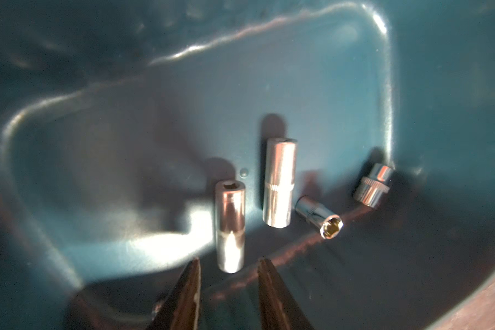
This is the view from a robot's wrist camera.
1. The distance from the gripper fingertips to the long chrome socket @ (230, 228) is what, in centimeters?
Distance is 1.8 cm.
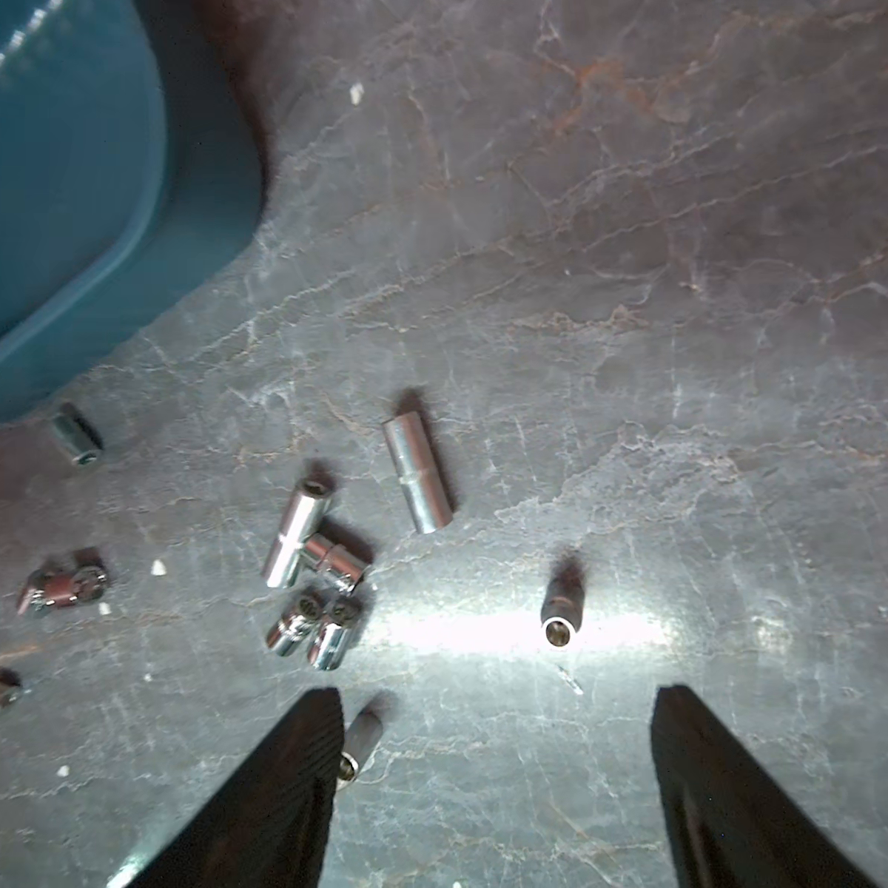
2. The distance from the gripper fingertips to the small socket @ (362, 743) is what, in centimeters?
Distance is 17.8 cm.
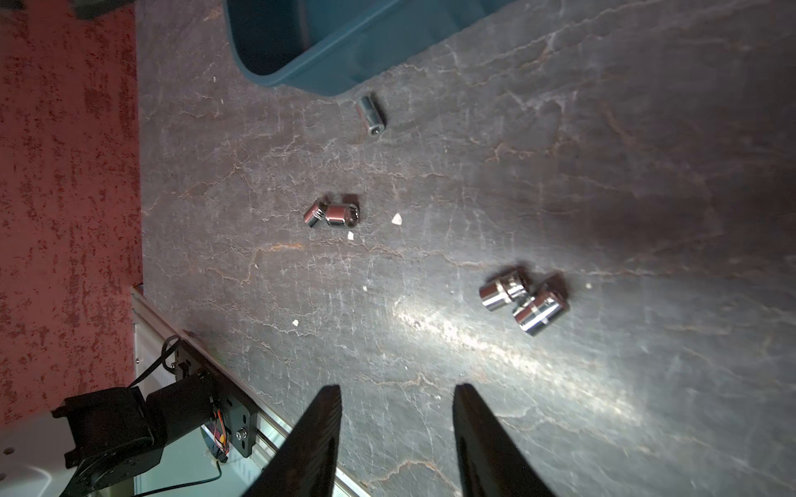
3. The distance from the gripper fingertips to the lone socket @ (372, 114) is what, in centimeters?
Distance is 17.7 cm.
